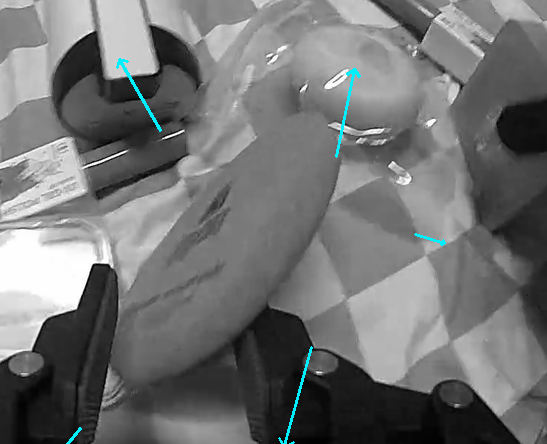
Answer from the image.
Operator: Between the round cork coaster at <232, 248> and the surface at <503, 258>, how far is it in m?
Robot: Straight-line distance, the surface at <503, 258> to the round cork coaster at <232, 248>: 0.132 m.
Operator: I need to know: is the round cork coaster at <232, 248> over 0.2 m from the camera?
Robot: no
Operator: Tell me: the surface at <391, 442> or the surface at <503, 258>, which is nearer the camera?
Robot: Of the surface at <391, 442> and the surface at <503, 258>, the one in front from the camera's view is the surface at <391, 442>.
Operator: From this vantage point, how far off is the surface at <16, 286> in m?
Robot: Seen from the camera, the surface at <16, 286> lies at a depth of 0.147 m.
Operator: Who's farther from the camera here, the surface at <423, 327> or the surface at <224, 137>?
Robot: Depth comparison of the surface at <423, 327> and the surface at <224, 137>: the farther is the surface at <224, 137>.
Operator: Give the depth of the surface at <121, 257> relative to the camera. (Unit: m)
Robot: The distance from the camera to the surface at <121, 257> comes out to 0.168 m.
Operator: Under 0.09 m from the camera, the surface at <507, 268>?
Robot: no
